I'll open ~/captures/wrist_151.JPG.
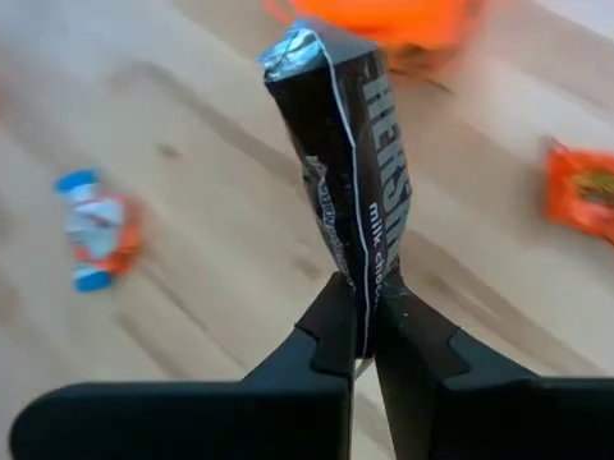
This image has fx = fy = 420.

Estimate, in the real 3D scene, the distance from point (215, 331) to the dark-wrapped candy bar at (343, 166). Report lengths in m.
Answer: 0.247 m.
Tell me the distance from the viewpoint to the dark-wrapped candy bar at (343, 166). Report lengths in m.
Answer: 0.076 m.
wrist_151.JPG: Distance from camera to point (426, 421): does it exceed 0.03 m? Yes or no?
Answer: Yes.
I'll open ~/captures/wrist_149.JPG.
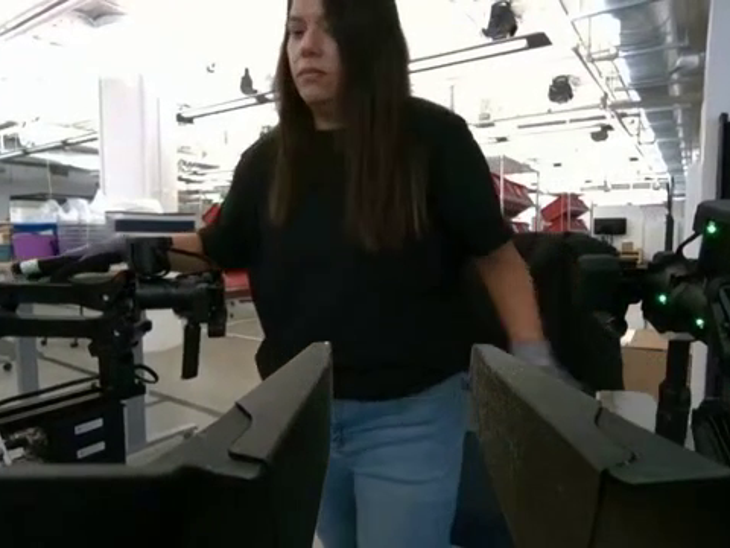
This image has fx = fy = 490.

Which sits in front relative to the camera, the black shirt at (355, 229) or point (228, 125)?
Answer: The black shirt at (355, 229).
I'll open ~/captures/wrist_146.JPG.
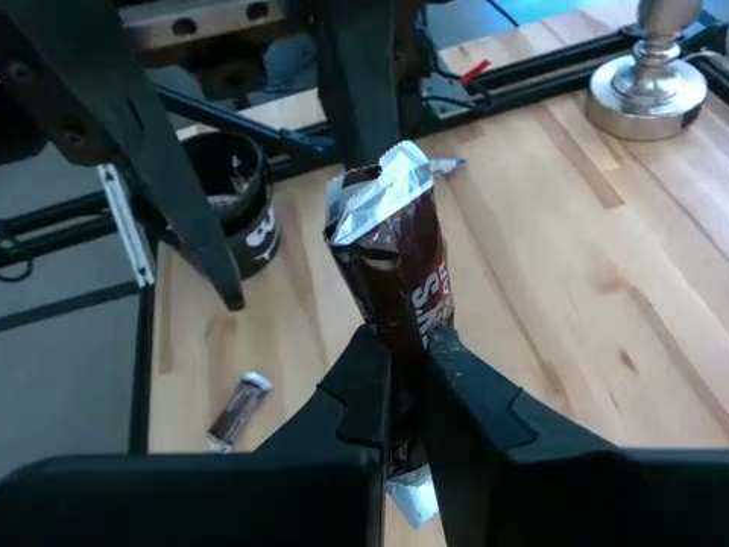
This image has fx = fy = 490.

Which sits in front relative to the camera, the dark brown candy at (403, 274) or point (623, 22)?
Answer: The dark brown candy at (403, 274).
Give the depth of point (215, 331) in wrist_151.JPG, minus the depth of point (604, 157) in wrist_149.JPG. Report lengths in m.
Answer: -4.470 m.
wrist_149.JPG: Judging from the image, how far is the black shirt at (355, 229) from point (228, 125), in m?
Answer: 4.978 m.
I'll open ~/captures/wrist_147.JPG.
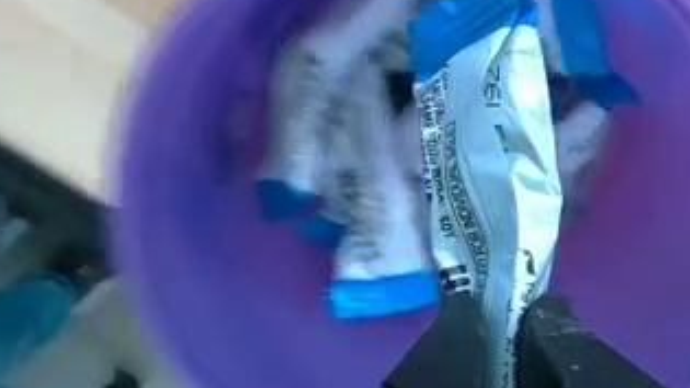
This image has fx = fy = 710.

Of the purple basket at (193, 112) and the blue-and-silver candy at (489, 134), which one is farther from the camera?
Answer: The purple basket.
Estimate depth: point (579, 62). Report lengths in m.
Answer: 0.203 m.
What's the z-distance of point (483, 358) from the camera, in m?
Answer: 0.082 m.
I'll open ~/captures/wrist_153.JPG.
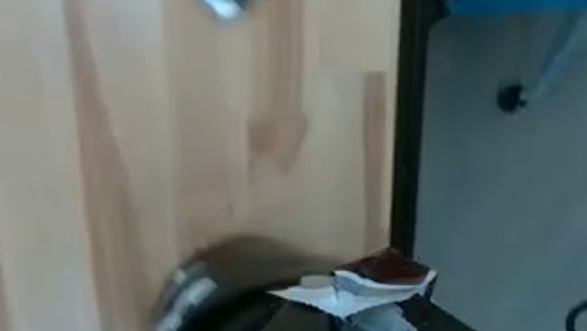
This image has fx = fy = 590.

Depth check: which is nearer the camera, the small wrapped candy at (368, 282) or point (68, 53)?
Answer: The small wrapped candy at (368, 282).
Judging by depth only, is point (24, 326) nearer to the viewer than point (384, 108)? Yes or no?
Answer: Yes.
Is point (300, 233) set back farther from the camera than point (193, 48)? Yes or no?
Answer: Yes.
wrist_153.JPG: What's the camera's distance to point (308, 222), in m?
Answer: 0.366 m.
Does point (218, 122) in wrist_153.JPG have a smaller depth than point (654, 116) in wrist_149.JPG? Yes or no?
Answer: Yes.
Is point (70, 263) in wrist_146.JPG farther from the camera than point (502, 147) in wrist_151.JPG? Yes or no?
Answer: Yes.
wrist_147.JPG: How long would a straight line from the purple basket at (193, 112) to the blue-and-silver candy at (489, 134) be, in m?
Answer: 0.088 m.
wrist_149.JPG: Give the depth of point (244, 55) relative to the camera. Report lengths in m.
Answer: 4.879 m.
